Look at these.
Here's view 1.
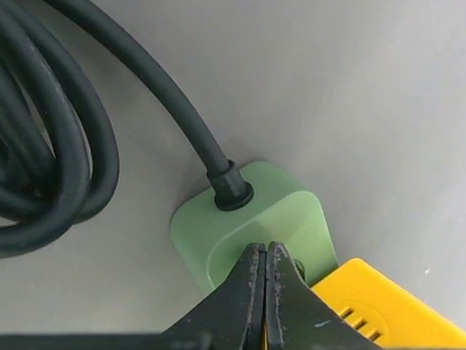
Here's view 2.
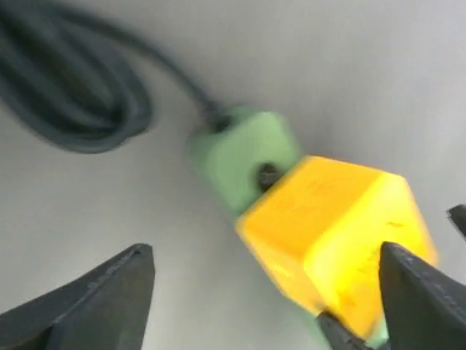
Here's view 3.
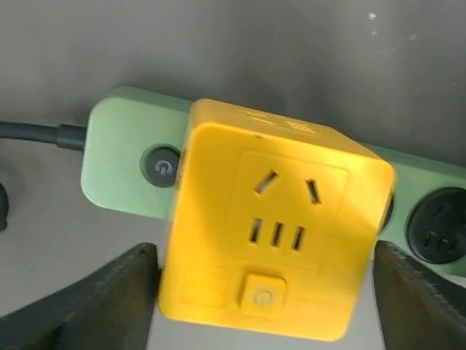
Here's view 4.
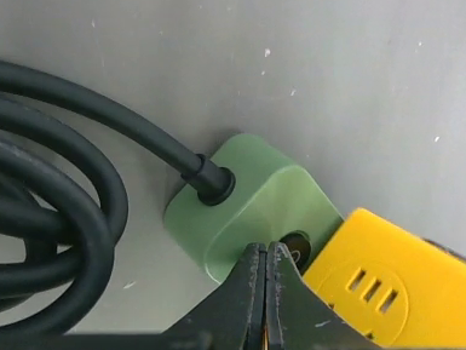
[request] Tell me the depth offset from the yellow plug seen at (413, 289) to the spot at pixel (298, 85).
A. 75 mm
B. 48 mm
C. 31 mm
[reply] B. 48 mm
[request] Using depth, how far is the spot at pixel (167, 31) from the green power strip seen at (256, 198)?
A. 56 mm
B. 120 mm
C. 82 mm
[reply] A. 56 mm
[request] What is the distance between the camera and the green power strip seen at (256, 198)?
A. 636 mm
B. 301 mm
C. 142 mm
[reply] C. 142 mm
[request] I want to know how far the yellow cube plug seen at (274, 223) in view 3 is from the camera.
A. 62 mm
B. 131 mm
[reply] B. 131 mm
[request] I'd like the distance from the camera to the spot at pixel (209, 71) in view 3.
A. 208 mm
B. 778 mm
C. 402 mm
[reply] A. 208 mm
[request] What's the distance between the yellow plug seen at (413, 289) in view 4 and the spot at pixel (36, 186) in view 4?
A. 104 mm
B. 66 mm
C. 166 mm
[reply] A. 104 mm
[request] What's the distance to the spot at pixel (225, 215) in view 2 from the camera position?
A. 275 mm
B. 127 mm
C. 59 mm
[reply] A. 275 mm
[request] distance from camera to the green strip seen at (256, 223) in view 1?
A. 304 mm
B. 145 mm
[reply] B. 145 mm
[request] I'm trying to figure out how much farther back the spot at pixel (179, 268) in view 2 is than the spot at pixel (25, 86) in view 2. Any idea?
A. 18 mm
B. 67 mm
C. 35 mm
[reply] B. 67 mm
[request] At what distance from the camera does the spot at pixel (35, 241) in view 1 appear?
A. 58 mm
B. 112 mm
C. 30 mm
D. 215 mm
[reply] B. 112 mm
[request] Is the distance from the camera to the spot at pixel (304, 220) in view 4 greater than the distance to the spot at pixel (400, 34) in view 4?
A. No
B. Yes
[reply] A. No
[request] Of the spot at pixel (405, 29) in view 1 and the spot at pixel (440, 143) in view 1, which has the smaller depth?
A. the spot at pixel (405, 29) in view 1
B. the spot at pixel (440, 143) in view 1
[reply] A. the spot at pixel (405, 29) in view 1
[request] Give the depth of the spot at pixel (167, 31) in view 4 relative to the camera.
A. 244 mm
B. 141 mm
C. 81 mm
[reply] B. 141 mm
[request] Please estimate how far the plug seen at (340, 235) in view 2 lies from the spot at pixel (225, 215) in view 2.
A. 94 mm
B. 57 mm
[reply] A. 94 mm
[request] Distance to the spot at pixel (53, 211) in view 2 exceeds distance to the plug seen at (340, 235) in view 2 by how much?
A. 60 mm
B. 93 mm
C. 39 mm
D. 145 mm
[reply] C. 39 mm
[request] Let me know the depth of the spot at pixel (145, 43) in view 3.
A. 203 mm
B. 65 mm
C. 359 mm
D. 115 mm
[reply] A. 203 mm
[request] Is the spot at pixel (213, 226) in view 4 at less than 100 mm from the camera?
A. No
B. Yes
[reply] A. No
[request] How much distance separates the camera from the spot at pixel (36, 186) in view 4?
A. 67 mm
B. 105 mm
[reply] B. 105 mm
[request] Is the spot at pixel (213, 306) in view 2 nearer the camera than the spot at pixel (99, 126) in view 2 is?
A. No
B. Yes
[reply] A. No
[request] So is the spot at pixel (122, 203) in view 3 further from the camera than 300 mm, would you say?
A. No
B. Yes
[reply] A. No
